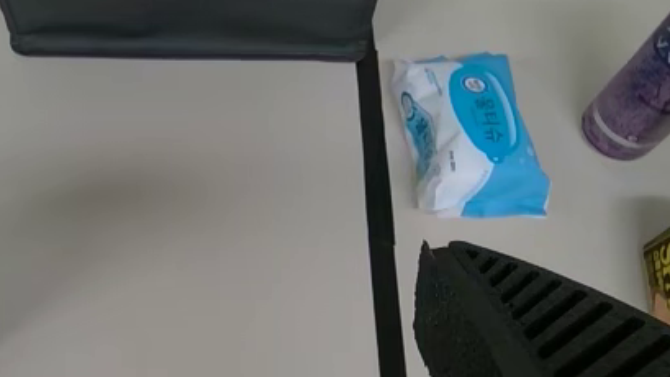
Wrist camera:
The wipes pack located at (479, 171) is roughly 8.0 cm across.
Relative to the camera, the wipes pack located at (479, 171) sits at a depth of 43.9 cm.
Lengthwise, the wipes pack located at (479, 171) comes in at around 11.7 cm.
